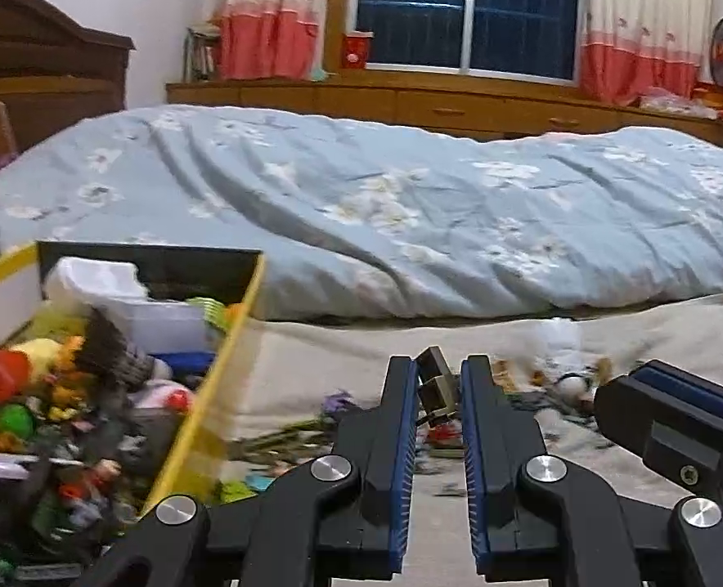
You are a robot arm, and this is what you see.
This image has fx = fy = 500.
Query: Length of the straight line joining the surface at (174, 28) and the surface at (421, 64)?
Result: around 140.6 cm
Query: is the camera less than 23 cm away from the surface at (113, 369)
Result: no
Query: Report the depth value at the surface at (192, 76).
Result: around 243.0 cm
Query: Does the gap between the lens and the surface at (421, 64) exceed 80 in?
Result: yes
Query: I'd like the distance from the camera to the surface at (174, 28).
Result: around 220.6 cm
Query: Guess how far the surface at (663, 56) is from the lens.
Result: around 228.7 cm
